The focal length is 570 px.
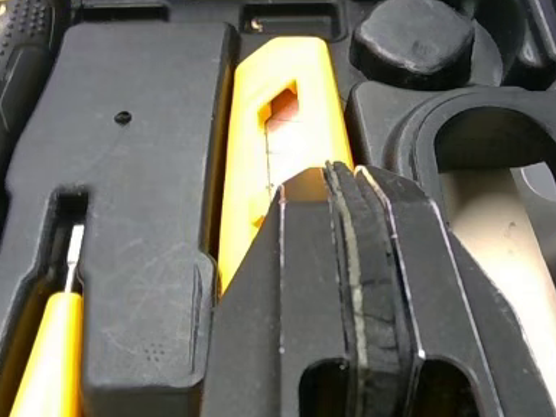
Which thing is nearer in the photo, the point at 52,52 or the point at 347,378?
the point at 347,378

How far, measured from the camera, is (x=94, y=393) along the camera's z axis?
9.6 cm

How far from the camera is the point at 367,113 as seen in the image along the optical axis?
0.405 feet

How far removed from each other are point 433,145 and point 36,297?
82 mm

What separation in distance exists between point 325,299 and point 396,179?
33 millimetres

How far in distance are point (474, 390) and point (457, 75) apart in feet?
0.334

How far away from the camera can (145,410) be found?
3.81 inches

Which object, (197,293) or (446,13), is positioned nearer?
(197,293)

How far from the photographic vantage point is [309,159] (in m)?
0.115

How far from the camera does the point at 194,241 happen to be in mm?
110

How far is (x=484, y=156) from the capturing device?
0.414 feet

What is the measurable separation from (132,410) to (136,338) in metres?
0.012

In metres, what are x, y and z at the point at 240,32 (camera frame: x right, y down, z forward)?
(-0.010, -0.048, 0.157)

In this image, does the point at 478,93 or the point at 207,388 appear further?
the point at 478,93

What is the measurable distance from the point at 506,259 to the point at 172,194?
72 mm

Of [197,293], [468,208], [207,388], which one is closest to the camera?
[207,388]

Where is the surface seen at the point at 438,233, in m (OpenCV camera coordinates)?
(0.020, 0.003, 0.069)

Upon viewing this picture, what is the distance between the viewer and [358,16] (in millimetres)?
157

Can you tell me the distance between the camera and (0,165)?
0.412 ft

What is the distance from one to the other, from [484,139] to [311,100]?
1.53 inches

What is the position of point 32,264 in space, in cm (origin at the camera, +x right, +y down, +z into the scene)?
(-4.7, 1.1, 11.1)

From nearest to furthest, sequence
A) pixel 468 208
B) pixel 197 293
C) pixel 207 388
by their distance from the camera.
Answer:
pixel 207 388 < pixel 197 293 < pixel 468 208

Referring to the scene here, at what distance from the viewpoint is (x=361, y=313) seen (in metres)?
0.059
